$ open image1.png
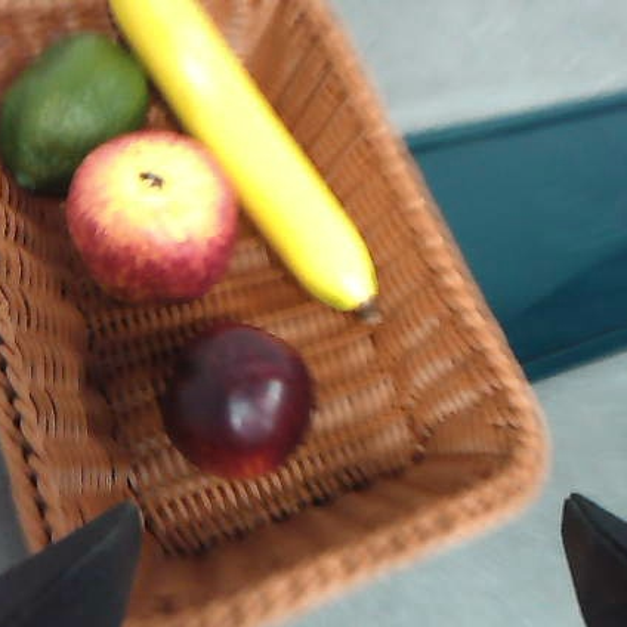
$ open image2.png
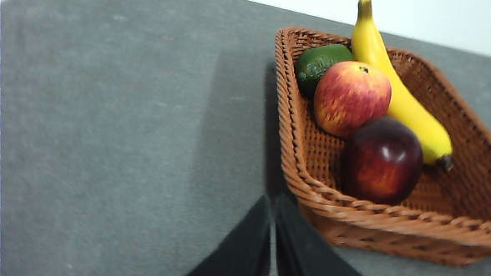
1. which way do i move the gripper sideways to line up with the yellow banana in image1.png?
Left
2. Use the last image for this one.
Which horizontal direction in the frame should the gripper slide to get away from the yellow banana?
Left
